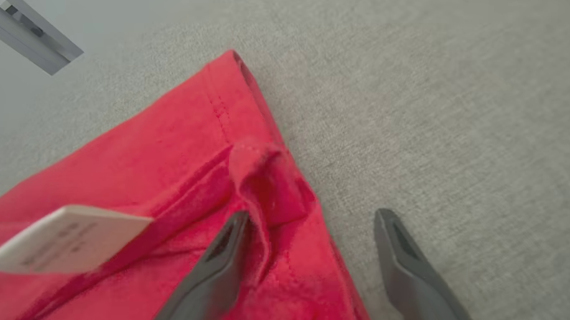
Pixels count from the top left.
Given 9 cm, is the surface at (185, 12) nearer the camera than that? no
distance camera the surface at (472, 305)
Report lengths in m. 0.070 m.
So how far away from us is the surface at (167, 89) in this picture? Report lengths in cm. Estimated at 17.1 cm.
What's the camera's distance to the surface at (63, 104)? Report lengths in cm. 22.2 cm from the camera.
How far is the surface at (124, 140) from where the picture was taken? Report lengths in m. Close to 0.140 m.
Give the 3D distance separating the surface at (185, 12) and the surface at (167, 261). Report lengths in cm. About 17.1 cm, straight-line.
